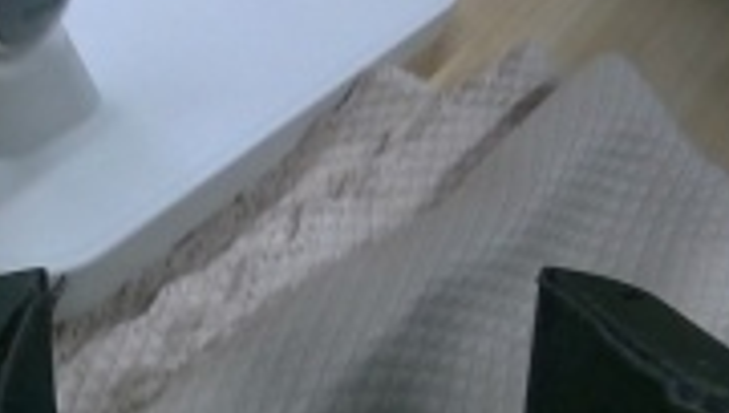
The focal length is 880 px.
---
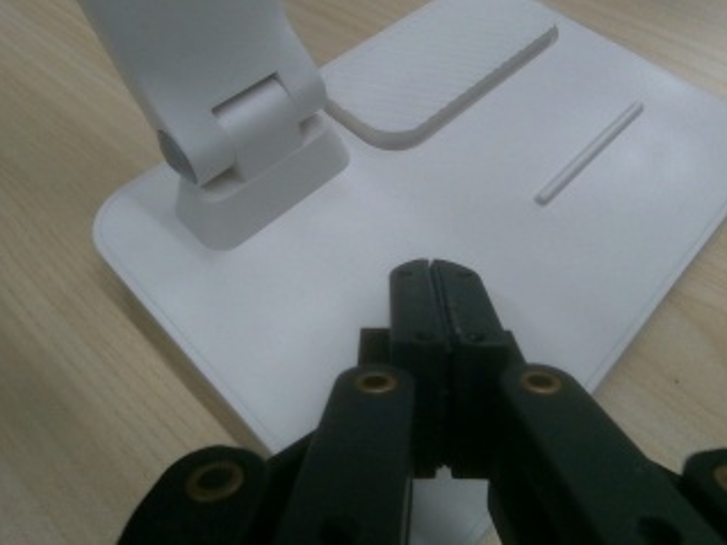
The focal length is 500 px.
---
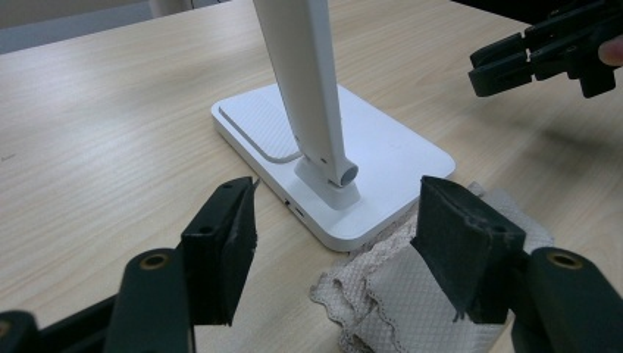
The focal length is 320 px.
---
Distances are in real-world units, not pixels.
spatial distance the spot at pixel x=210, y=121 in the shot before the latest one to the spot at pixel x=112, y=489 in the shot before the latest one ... 8.5 cm
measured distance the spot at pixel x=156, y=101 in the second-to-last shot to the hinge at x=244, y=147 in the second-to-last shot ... 2.1 cm
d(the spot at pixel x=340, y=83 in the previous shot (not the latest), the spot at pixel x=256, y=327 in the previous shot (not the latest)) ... 8.2 cm
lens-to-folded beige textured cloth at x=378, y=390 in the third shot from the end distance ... 11.8 cm
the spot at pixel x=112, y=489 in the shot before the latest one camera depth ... 11.2 cm
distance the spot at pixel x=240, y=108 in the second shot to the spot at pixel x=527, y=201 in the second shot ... 7.8 cm
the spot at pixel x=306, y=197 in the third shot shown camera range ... 20.1 cm
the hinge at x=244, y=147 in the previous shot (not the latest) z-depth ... 11.7 cm
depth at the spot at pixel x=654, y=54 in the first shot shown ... 20.9 cm
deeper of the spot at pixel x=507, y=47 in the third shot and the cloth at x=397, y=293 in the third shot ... The spot at pixel x=507, y=47 in the third shot
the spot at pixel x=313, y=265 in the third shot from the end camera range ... 14.5 cm
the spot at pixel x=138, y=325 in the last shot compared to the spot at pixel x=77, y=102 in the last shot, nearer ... The spot at pixel x=138, y=325 in the last shot
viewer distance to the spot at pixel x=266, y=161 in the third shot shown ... 22.3 cm
